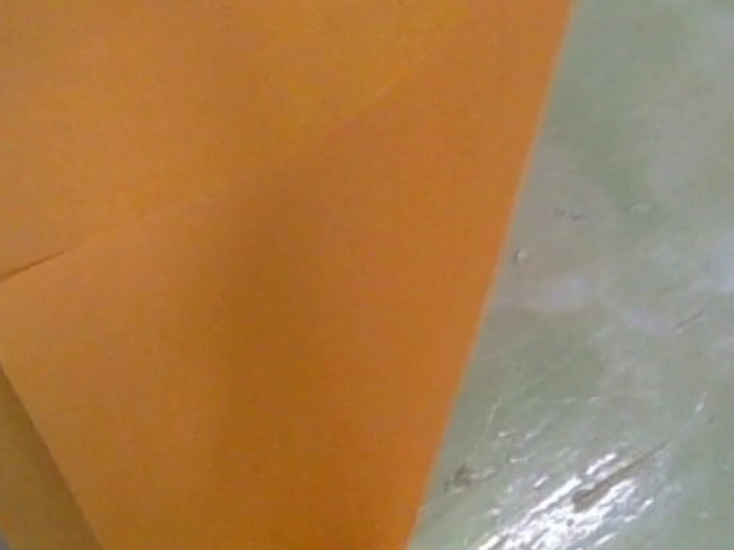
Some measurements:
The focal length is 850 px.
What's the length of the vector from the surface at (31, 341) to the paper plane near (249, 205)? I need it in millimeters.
26
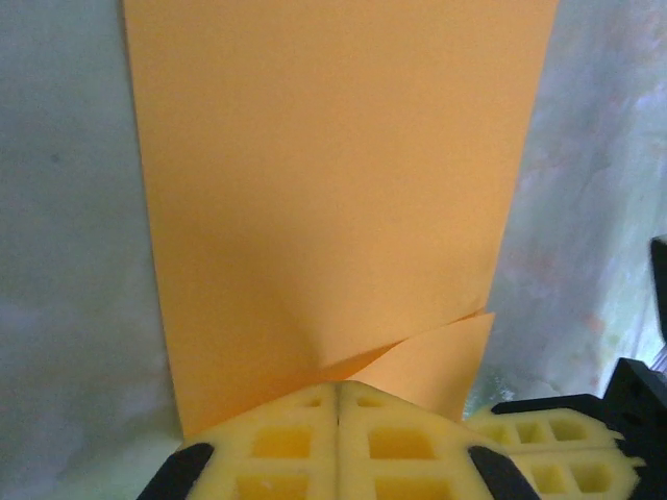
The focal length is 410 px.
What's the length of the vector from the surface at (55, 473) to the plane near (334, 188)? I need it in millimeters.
67
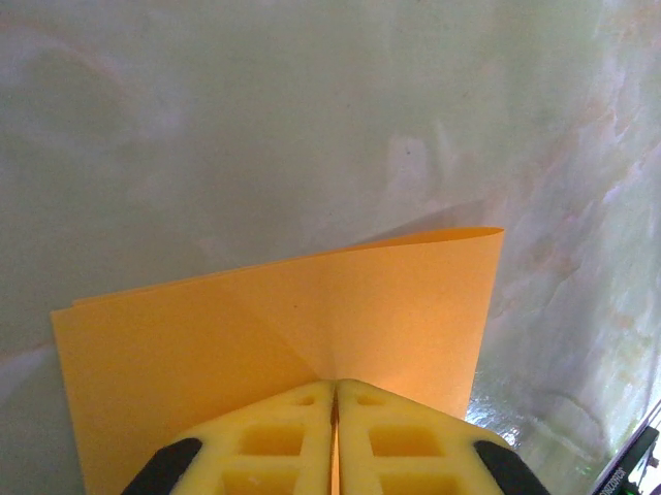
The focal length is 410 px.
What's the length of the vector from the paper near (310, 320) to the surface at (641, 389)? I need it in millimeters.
368
